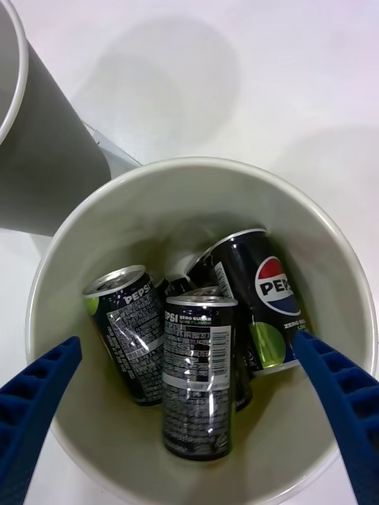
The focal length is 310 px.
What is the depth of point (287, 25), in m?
0.453
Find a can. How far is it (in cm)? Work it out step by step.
Location: (198, 375)
Opposite edges: (163, 371), (234, 375)
Apparent span = √((234 − 163)² + (375 − 371)²) = 71 px
Actual span ≈ 4.9 cm
Distance = focal length × actual span ÷ apparent span = 310 × 4.9 ÷ 71 = 21.4 cm
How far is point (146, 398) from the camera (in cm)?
23.1
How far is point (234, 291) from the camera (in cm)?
24.6
